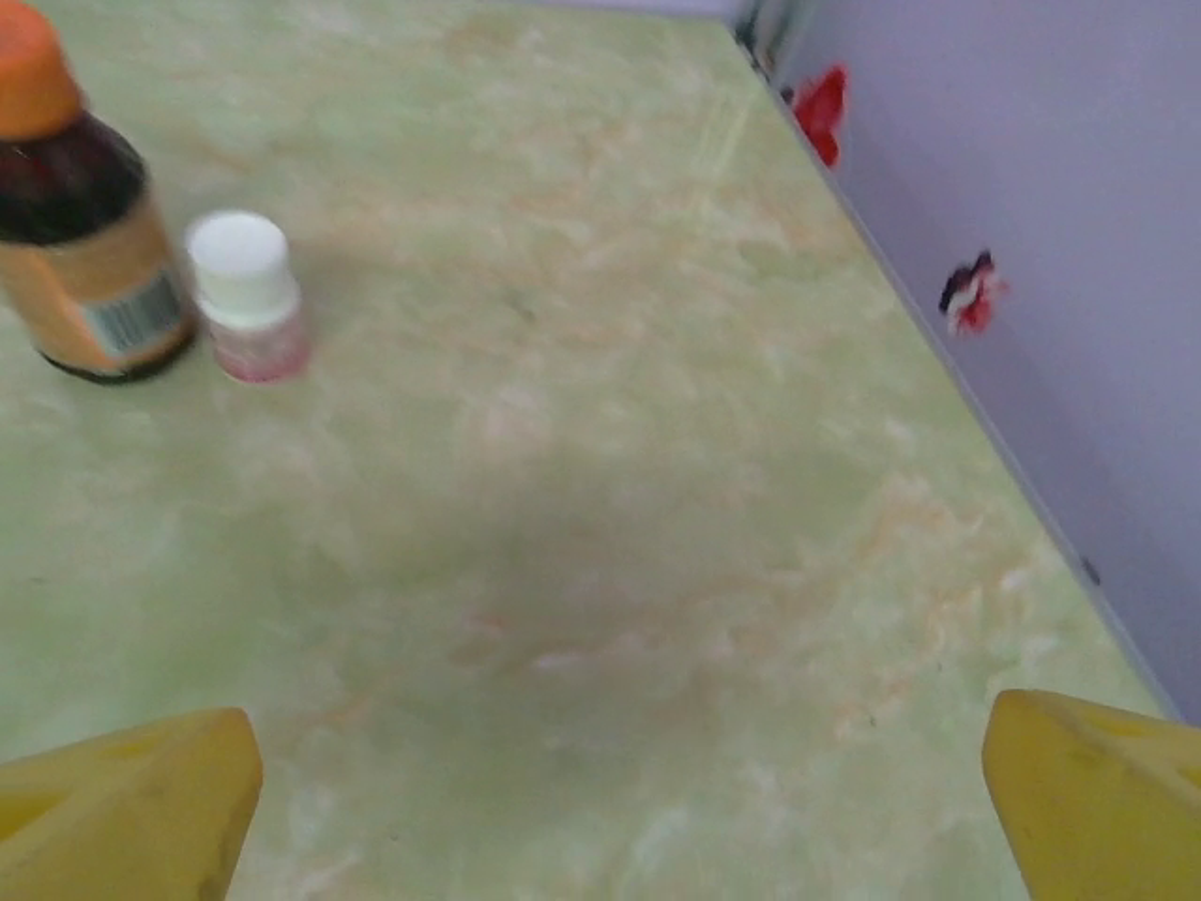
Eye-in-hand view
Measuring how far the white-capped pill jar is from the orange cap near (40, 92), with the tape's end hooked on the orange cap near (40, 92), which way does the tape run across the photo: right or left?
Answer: right
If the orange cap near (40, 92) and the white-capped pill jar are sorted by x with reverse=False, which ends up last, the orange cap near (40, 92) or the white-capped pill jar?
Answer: the white-capped pill jar
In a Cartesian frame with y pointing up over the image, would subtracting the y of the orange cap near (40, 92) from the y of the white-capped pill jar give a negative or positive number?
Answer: negative
